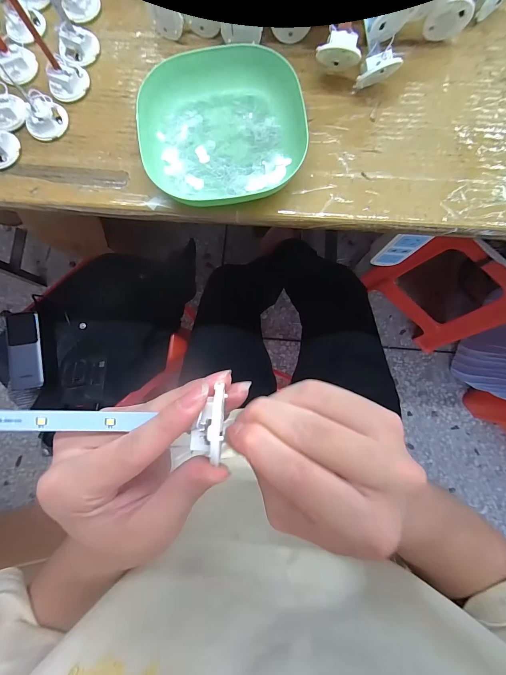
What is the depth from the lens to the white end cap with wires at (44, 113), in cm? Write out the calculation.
Opposite edges: (45, 94), (45, 142)
Real size across the view ~ 4.5 cm
Apparent size = 142 - 94 = 48 px
Focal length ~ 300 px
Distance from the camera = focal length * real size / apparent size = 300 * 4.5 / 48 = 28.1 cm
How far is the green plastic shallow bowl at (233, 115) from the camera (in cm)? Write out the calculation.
Opposite edges: (135, 124), (308, 126)
Real size across the view ~ 15.7 cm
Apparent size = sqrt((308 - 135)**2 + (126 - 124)**2) = 173 px
Distance from the camera = focal length * real size / apparent size = 300 * 15.7 / 173 = 27.2 cm
